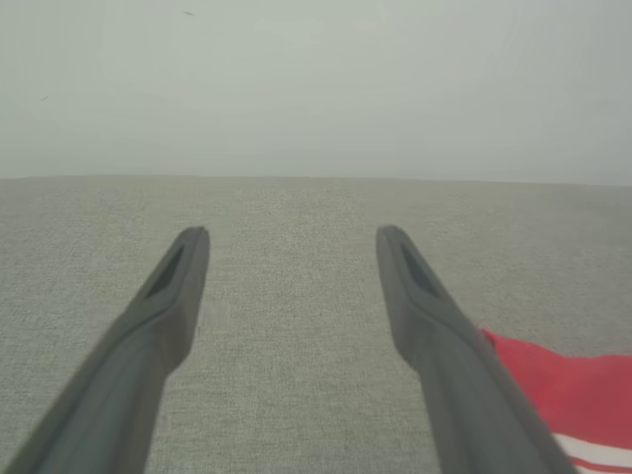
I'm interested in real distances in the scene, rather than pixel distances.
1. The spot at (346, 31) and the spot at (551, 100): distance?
About 13.7 in apart.
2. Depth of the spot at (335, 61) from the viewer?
The spot at (335, 61) sits about 23.7 in away.
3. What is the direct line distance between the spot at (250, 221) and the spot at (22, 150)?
Around 18.4 in.
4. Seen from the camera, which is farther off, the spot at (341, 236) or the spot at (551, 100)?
The spot at (551, 100) is the farther one.
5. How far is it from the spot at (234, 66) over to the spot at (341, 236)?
About 13.6 in, straight-line.
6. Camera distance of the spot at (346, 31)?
22.9 in from the camera.
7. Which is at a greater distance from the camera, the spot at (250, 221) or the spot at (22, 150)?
The spot at (22, 150) is deeper.
